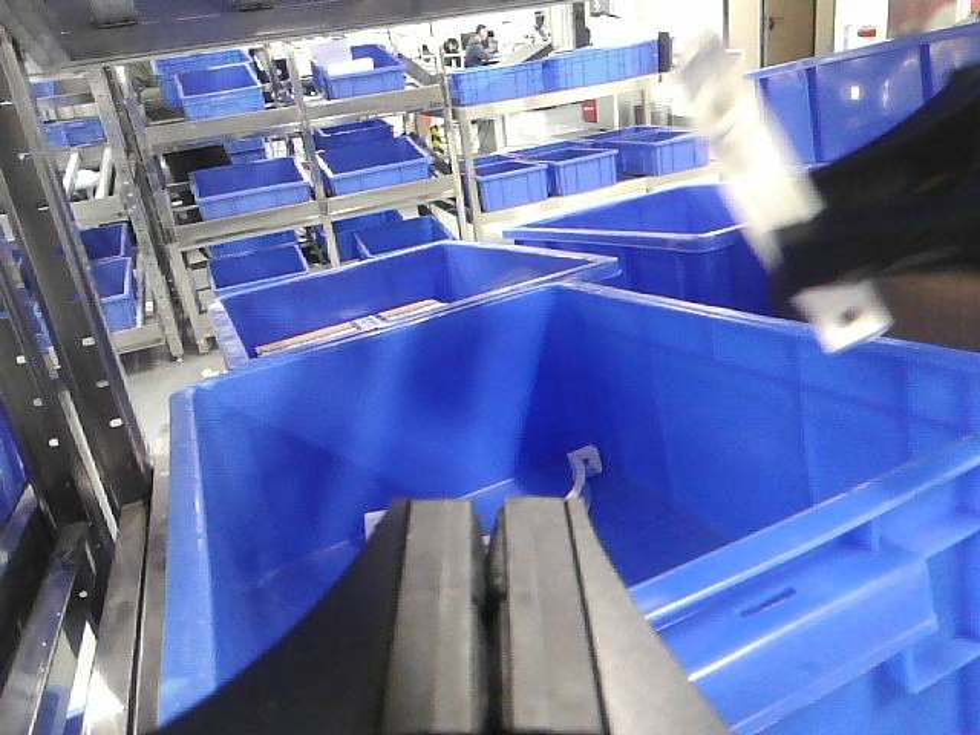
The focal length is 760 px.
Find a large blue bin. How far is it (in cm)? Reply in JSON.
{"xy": [440, 276], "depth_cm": 105.8}
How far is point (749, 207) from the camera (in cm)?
28.2
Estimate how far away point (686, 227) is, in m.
1.151
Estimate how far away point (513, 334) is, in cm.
62.8
